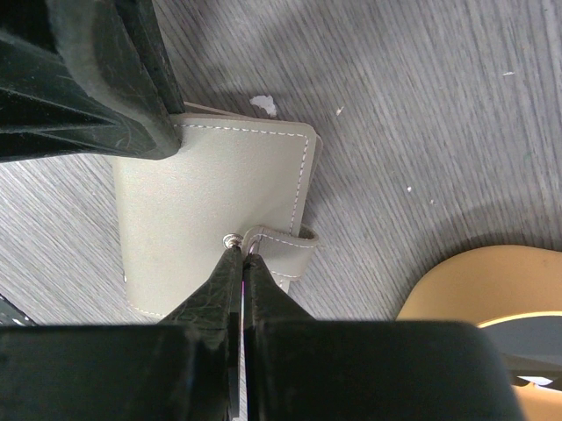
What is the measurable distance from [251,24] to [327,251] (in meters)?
0.102

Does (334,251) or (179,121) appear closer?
(179,121)

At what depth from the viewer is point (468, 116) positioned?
0.141 m

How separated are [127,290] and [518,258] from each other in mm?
167

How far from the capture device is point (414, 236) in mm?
172

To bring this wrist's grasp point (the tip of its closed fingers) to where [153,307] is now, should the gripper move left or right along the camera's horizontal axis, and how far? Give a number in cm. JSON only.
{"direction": "left", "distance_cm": 4.6}

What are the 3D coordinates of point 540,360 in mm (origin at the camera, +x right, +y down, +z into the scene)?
(139, 81, 213)

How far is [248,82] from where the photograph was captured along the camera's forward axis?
0.136 m

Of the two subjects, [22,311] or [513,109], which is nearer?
[513,109]

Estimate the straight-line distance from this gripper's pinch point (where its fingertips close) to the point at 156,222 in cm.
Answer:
3.9

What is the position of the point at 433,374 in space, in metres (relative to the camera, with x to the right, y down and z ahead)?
(0.013, 0.014, 0.032)

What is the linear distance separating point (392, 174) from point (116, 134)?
4.09 inches

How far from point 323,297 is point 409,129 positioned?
0.309 feet

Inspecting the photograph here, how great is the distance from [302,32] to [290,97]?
2.2 cm

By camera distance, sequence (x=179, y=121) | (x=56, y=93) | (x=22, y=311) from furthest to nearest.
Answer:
(x=22, y=311)
(x=179, y=121)
(x=56, y=93)

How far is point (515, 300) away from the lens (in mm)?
138

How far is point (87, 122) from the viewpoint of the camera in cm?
9.1

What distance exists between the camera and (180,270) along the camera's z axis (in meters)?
0.162

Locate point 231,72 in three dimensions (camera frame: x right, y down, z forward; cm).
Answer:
(-1.8, -4.9, 13.4)

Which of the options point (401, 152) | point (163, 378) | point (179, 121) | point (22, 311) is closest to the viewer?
point (163, 378)

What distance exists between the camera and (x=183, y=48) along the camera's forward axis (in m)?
0.130

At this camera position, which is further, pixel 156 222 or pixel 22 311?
pixel 22 311

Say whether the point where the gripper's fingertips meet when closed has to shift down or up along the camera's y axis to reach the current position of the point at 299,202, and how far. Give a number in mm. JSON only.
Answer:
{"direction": "up", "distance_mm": 23}

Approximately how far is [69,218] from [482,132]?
18.0 cm

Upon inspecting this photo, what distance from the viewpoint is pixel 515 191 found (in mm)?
157

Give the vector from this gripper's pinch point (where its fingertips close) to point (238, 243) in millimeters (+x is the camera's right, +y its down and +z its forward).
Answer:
(-3, -7, 3)

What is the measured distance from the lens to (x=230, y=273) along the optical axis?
0.382 ft
